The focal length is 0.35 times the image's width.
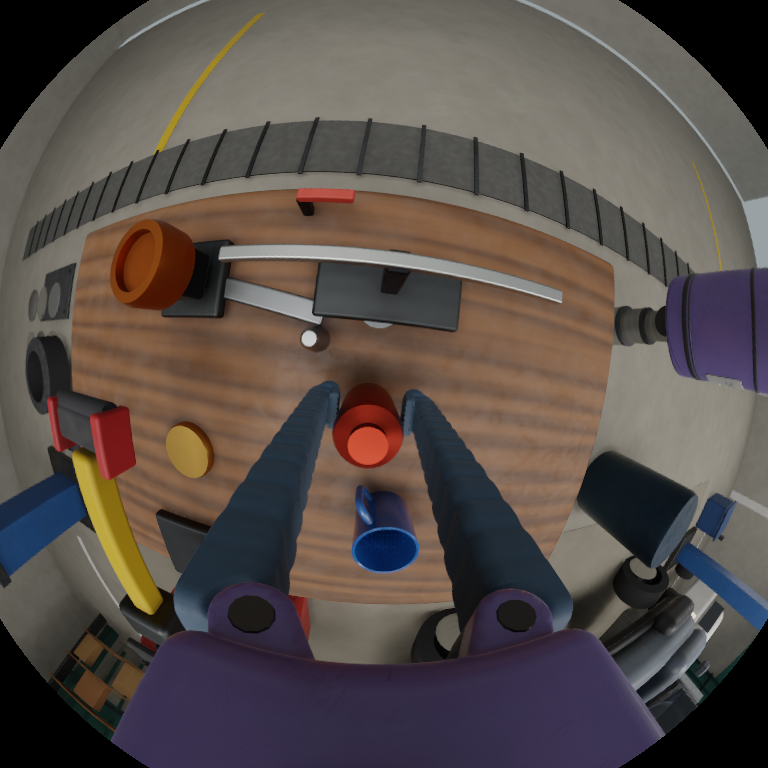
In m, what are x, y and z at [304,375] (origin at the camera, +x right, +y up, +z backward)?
(-0.112, 0.012, -0.370)

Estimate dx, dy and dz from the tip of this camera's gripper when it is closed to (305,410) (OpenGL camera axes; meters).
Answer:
(-0.043, 0.006, 0.107)

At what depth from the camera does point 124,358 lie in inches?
13.54

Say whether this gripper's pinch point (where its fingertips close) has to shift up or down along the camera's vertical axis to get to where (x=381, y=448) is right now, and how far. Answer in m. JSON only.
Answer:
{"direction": "down", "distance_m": 0.031}

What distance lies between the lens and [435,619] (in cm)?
137.5

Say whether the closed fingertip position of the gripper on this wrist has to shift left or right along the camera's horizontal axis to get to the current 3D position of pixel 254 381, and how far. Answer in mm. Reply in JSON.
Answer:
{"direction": "left", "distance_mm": 175}

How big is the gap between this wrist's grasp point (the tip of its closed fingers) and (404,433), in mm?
52

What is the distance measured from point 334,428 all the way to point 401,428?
65 millimetres

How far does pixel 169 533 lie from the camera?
0.372 metres

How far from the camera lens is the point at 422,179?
105.6cm

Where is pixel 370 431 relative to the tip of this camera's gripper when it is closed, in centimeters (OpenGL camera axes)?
(0.3, -1.5, 6.8)

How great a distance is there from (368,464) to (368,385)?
0.427ft

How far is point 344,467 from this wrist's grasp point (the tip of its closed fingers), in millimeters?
143

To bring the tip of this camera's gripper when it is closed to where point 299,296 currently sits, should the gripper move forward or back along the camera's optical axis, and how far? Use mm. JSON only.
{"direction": "forward", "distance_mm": 42}

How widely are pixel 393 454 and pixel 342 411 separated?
6.5cm

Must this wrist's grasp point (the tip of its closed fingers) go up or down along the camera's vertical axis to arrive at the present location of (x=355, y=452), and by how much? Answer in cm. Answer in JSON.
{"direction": "down", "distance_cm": 3.5}

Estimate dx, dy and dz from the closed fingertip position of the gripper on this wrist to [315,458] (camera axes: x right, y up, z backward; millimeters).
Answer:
(-29, -22, 136)

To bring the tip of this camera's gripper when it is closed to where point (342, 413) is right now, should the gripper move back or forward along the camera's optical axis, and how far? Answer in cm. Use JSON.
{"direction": "back", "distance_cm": 4.7}

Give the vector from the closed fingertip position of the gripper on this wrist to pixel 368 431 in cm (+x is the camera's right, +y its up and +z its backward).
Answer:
(0.2, -1.5, 6.8)

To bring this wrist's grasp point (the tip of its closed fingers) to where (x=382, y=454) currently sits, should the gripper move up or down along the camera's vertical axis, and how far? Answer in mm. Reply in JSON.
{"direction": "down", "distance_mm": 37}
